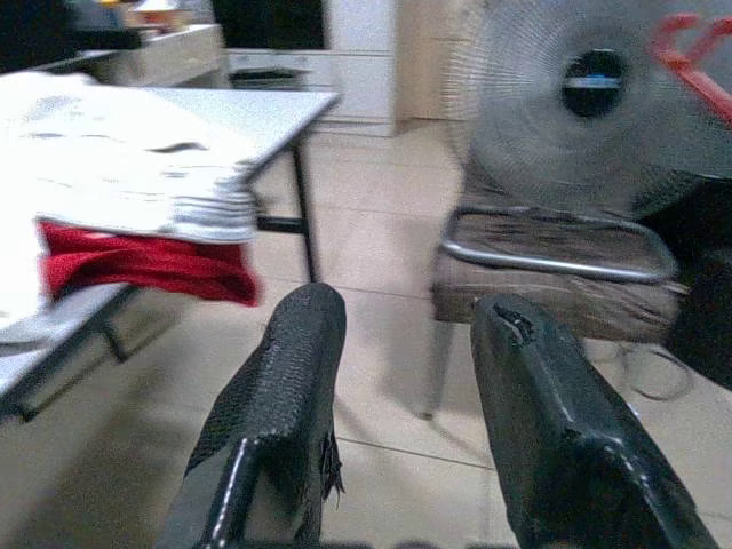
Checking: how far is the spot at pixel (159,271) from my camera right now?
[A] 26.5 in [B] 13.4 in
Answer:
B
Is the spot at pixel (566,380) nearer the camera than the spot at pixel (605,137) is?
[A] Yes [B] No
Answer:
A
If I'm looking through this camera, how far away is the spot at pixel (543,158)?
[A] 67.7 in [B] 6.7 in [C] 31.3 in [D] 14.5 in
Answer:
C
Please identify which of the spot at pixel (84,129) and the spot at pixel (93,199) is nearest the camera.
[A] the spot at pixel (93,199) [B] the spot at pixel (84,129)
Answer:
A
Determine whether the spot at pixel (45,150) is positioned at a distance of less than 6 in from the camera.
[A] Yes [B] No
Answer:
B
